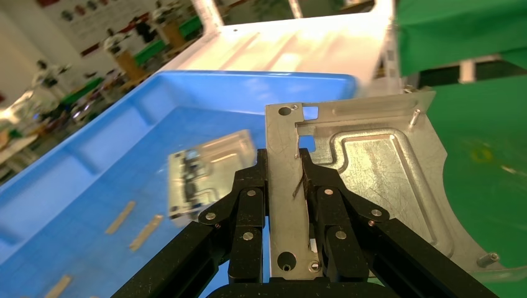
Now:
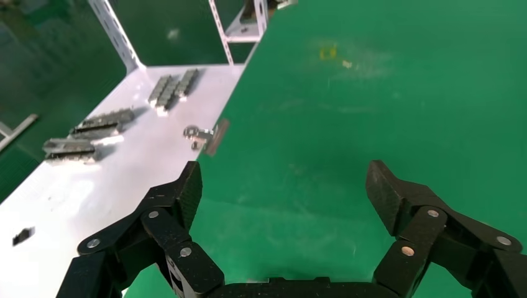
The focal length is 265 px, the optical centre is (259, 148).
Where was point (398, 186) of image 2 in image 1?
on the gripper
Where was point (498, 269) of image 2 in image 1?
on the gripper
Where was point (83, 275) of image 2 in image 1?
on the gripper
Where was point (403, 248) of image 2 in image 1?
on the gripper
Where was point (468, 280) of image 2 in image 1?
on the gripper
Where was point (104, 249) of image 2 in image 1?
on the gripper
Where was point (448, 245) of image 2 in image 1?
on the gripper
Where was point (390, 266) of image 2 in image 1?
on the gripper
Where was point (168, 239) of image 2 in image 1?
on the gripper
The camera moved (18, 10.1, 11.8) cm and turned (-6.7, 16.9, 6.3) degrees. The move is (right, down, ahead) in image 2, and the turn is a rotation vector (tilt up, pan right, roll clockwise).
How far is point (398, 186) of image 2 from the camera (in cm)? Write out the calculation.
Match in image 1: it moves with the camera, so can't triangulate
Depth by eye ~ 12.8 cm
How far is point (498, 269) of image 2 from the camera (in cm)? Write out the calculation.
Match in image 1: it moves with the camera, so can't triangulate
Depth by eye ~ 8.7 cm
